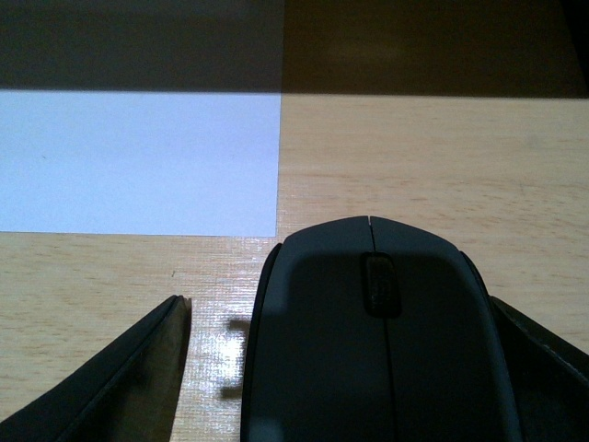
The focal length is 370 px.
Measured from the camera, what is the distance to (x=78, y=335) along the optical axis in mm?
106

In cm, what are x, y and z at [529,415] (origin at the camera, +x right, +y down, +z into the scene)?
(5.1, 4.2, 8.0)

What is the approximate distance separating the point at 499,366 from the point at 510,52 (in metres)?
0.12

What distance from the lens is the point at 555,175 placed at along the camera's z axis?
124mm

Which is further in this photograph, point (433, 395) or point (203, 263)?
point (203, 263)

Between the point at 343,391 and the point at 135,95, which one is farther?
the point at 135,95

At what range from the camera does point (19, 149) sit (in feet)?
0.41

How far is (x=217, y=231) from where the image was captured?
11.6 cm

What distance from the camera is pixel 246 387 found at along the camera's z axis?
0.08 meters

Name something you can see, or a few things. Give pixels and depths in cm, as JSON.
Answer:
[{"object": "matte black domed mouse", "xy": [376, 359], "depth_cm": 7.9}, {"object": "white paper sheet", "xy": [138, 162], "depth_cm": 12.4}, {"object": "scroll wheel", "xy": [380, 285], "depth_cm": 8.8}, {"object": "pale wooden pull-out shelf", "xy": [433, 157], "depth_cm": 12.6}]

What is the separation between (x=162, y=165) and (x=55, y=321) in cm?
5.8

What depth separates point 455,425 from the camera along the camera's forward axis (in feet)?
0.24

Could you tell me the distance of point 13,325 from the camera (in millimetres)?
106

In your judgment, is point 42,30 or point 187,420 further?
point 42,30

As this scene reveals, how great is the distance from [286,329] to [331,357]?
0.040 feet

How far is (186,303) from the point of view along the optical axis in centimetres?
10.9

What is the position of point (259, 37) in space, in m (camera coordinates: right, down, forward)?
(-0.014, -0.073, 0.142)

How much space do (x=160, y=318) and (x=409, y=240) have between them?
6.5cm
